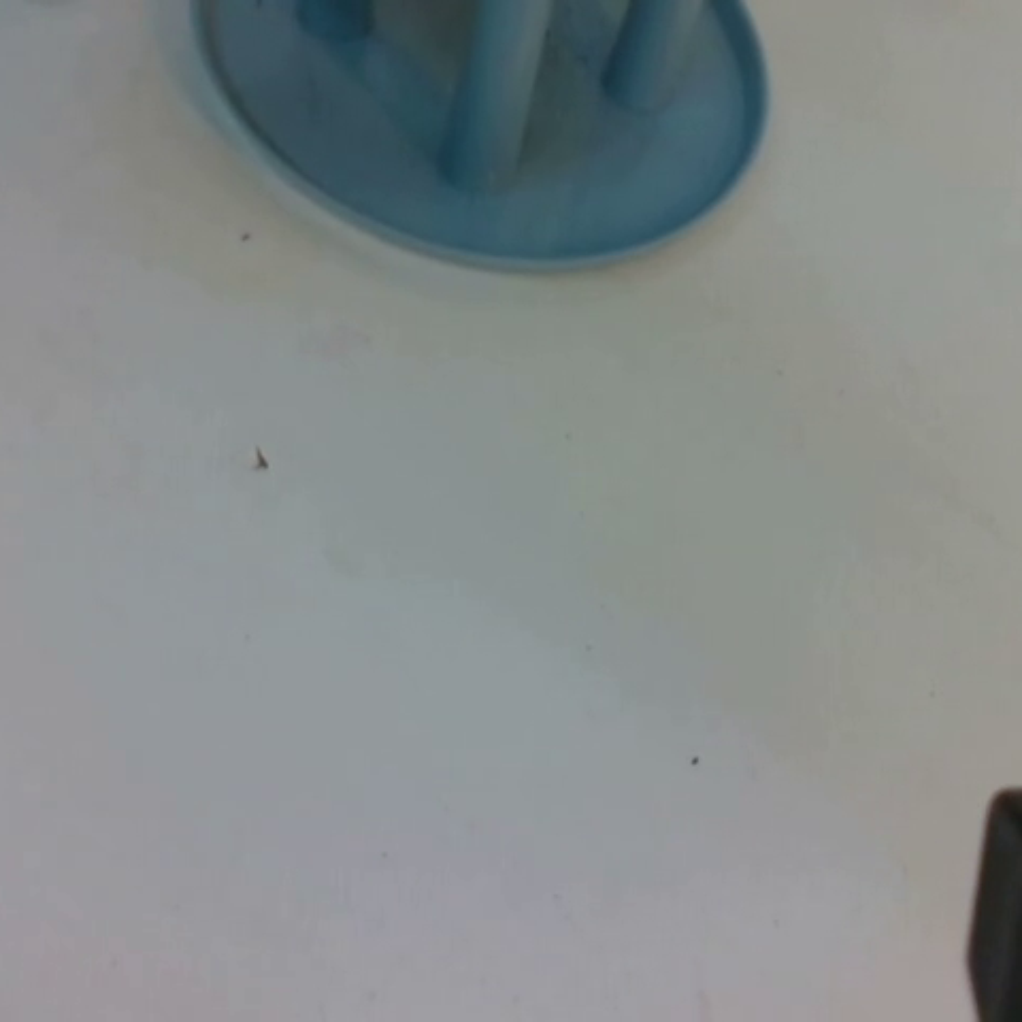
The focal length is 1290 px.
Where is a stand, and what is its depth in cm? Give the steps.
Pixel: (526, 184)
Endpoints: (243, 133), (761, 133)
Size in pixels = 761 - 243 = 518 px
Physical size: about 17.1 cm
Distance = focal length * physical size / size in pixels = 1290 * 17.1 / 518 = 42.6 cm
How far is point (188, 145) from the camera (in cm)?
38.2
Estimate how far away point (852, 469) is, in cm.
39.2
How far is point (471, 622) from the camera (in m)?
0.339
